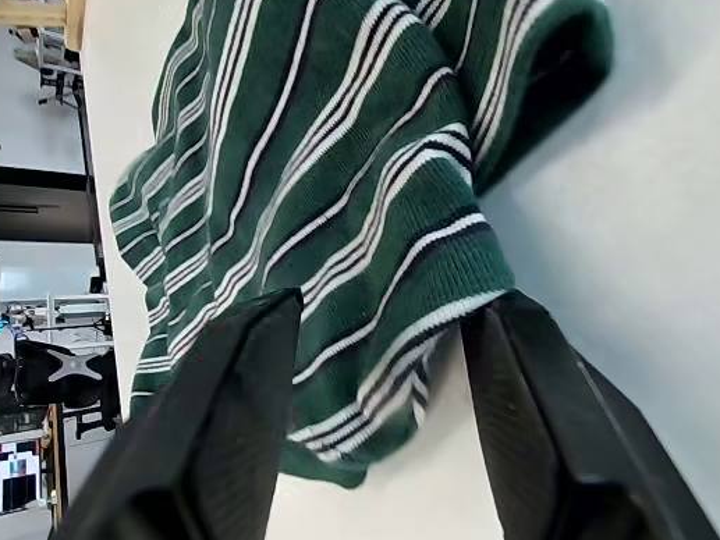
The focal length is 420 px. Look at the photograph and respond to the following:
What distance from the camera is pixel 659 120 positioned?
0.075 m

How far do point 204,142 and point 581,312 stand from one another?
197mm

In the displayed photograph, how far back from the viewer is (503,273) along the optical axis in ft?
0.264

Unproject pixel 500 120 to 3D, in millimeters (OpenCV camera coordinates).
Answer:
(28, -30, 86)

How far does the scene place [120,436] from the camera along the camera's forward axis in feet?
0.194

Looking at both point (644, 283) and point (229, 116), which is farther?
point (229, 116)

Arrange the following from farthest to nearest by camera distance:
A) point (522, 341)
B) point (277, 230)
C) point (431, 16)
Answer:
1. point (277, 230)
2. point (431, 16)
3. point (522, 341)

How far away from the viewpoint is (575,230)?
3.23 inches

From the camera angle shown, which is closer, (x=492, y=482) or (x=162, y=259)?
(x=492, y=482)

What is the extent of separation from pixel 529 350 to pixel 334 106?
8.3 centimetres

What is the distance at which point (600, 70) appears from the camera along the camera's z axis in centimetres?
8.0

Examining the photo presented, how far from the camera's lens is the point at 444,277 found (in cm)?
7.9

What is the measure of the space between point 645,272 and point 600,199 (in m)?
0.015

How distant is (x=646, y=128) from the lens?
0.251 ft

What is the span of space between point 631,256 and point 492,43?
49mm

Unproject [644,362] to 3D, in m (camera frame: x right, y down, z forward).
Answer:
(0.051, 0.017, 0.077)

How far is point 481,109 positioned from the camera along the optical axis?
8.8 cm

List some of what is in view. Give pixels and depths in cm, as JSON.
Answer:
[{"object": "shirt", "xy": [339, 183], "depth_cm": 11.6}]
